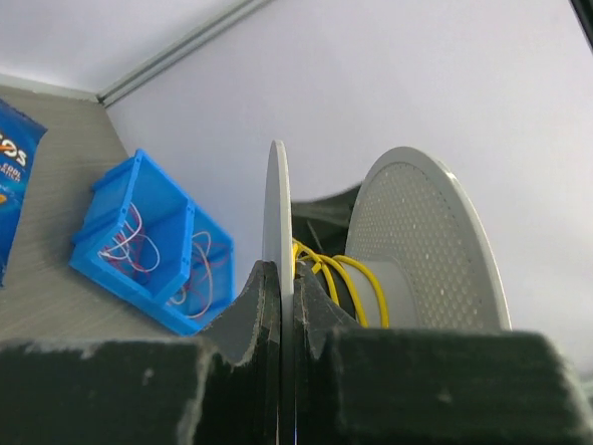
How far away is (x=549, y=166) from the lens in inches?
30.46

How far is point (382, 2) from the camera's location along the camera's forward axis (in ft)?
2.555

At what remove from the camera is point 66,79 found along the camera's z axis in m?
0.784

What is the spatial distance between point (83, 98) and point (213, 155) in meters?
0.306

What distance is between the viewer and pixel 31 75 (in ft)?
2.335

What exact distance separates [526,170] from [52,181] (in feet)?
2.876

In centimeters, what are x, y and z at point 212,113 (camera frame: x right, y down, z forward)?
(-19.0, -24.6, 88.3)

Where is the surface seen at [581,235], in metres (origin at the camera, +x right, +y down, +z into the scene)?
(0.570, 0.026, 0.783)

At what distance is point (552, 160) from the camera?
771 mm

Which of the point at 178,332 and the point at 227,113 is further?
the point at 227,113

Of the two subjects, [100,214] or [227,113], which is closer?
[100,214]

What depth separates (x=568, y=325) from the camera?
818 millimetres

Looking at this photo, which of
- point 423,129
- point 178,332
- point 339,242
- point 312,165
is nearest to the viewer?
point 339,242

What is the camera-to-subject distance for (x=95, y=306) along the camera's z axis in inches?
24.27

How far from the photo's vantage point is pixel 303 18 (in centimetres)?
81.2

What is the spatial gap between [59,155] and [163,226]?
0.727ft

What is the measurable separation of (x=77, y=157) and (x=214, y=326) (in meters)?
0.768

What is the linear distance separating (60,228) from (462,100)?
0.768 metres

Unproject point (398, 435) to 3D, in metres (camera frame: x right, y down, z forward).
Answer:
(0.008, 0.016, 0.029)

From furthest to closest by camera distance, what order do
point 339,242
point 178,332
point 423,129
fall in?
1. point 423,129
2. point 178,332
3. point 339,242

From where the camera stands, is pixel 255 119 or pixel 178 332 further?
pixel 255 119

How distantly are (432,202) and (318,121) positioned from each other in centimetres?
70.1

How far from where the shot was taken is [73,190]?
0.683 meters
